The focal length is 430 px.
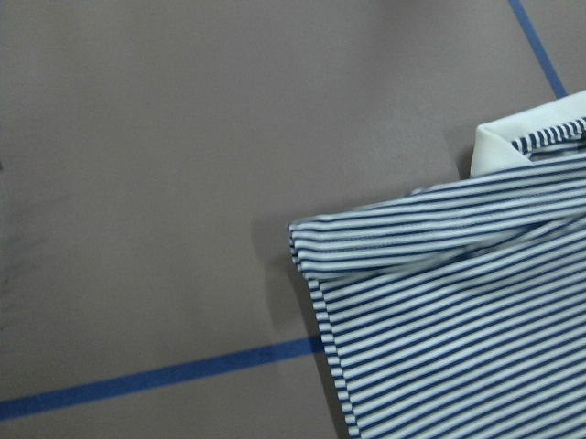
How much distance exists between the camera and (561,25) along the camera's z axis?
33.9 centimetres

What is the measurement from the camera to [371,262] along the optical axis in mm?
250

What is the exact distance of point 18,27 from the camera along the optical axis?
0.304 meters

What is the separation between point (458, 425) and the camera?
0.229m

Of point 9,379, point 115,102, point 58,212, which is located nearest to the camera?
point 9,379

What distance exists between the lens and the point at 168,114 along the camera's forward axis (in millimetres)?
289

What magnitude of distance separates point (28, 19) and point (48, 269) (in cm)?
19.1

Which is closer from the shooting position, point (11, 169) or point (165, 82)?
point (11, 169)

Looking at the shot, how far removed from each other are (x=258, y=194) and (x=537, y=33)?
0.850 ft

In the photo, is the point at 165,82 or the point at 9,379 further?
the point at 165,82

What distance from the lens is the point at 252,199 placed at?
10.70 inches

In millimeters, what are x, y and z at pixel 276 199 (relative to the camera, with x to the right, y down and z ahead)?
(-11, -14, 273)

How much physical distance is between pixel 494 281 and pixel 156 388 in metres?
0.205

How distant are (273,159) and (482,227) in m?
0.138

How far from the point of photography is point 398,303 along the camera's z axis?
249 millimetres

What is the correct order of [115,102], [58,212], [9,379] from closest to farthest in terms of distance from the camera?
[9,379]
[58,212]
[115,102]

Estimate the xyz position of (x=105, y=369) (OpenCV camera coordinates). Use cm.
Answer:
(-10.3, 8.1, 23.3)

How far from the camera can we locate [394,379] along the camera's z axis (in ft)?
0.772

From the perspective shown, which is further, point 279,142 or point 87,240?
point 279,142

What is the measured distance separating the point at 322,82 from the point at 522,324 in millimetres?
204

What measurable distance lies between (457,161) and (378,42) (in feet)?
0.360

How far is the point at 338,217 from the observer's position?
0.258 m

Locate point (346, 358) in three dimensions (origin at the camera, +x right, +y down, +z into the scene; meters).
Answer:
(0.030, 0.076, 0.238)
